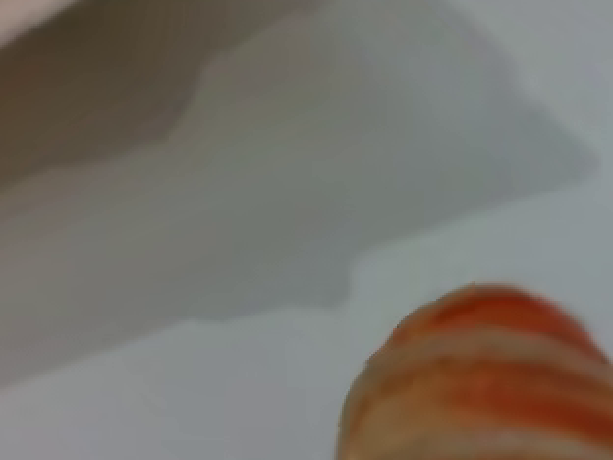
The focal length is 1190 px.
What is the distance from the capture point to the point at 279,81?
32.9cm

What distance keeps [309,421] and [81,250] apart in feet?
0.245

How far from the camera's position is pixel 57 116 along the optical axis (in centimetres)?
32.2

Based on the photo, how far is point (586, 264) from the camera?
27.6cm

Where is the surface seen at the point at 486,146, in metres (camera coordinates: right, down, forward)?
(0.046, -0.021, 0.306)

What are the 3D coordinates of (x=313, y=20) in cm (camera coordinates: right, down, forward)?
(0.2, -6.2, 34.9)

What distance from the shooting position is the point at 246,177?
30.1cm

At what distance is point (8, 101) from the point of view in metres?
0.327

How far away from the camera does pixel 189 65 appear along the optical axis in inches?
13.23

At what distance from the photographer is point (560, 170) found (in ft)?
0.979

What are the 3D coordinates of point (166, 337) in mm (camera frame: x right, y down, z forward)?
(-31, 24, 265)

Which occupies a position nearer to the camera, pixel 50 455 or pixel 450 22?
pixel 50 455

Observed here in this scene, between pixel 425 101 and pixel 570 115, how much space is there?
0.123 feet

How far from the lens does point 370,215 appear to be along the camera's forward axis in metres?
0.290

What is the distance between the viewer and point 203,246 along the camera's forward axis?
0.285 metres

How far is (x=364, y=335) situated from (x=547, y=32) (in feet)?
0.404

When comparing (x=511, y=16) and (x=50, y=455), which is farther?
(x=511, y=16)

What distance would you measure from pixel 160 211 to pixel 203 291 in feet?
0.099

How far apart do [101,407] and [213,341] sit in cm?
2.9

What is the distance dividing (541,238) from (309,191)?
0.186 feet
